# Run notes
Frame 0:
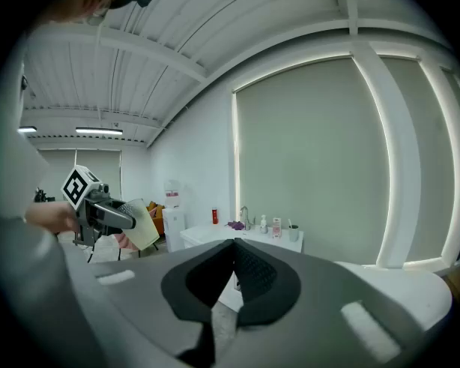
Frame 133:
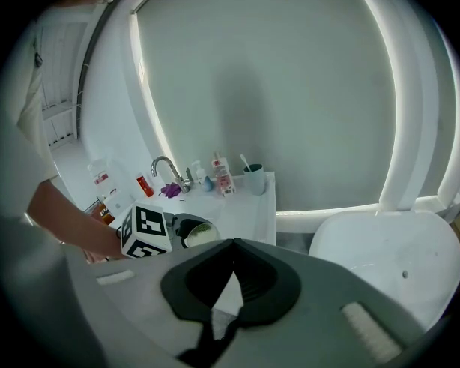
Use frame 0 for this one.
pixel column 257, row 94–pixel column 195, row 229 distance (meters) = 1.747
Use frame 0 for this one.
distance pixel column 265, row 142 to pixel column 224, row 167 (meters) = 0.552
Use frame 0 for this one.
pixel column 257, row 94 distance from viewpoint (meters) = 1.170
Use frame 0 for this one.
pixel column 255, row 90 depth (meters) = 1.175
